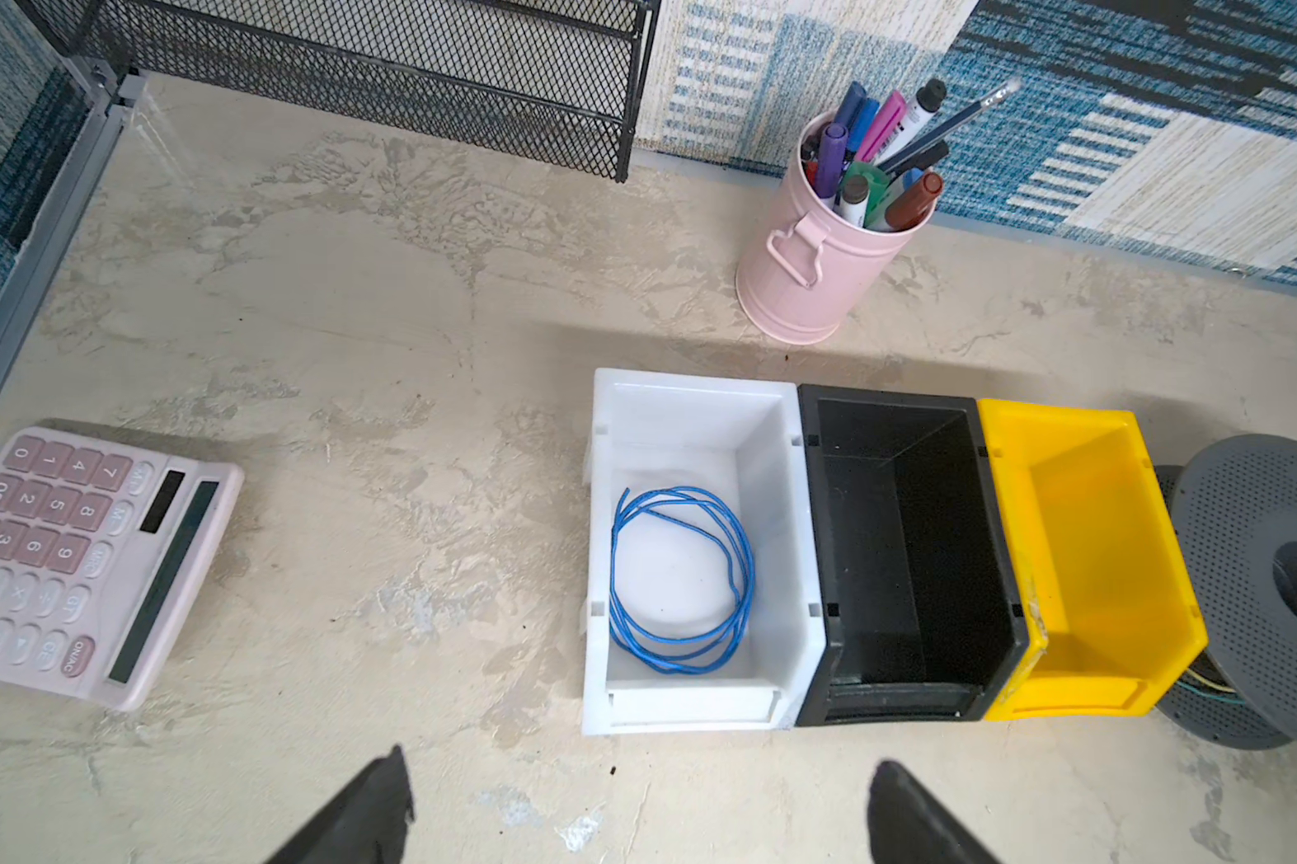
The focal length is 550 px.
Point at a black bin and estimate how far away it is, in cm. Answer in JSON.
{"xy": [925, 626], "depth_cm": 37.0}
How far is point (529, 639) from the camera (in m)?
0.334
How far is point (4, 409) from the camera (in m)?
0.326
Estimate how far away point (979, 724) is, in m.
0.368
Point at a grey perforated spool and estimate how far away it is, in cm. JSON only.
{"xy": [1266, 492], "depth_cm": 39.2}
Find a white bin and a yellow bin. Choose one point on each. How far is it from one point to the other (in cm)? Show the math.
White bin: at (710, 434), depth ≈ 36.3 cm
Yellow bin: at (1117, 630), depth ≈ 36.0 cm
Gap across the image ≈ 29.2 cm
Depth gap = 36.3 - 36.0 = 0.3 cm
Total distance = √(gap across the image² + depth gap²) = √(29.2² + 0.3²) = 29.2 cm
